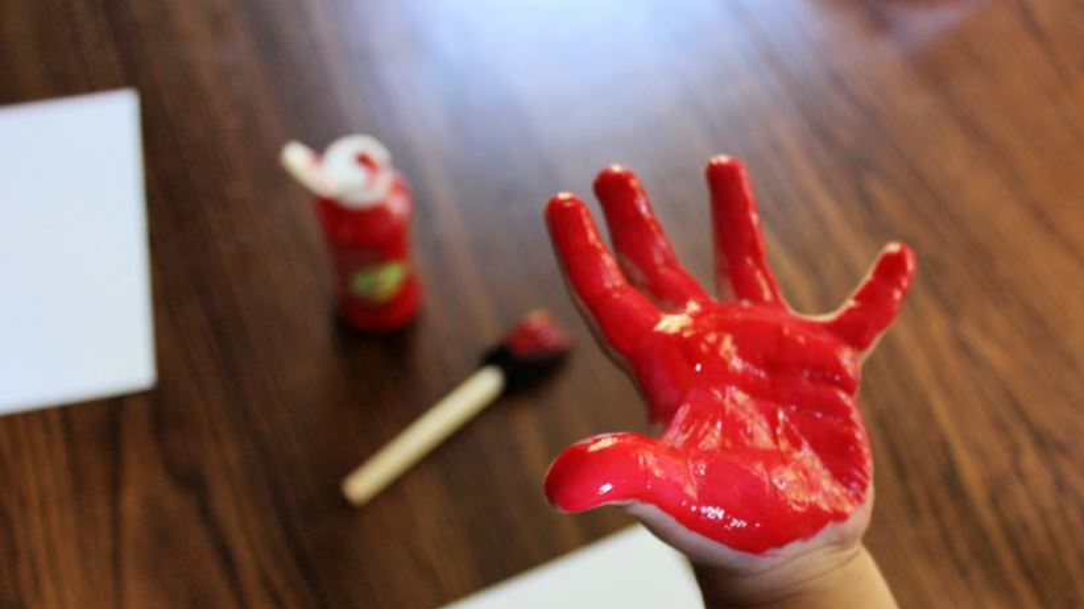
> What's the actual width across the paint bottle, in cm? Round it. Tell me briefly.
About 4 centimetres across.
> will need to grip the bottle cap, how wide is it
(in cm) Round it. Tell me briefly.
Something like 3 centimetres.
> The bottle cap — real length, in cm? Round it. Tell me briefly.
close to 5 centimetres
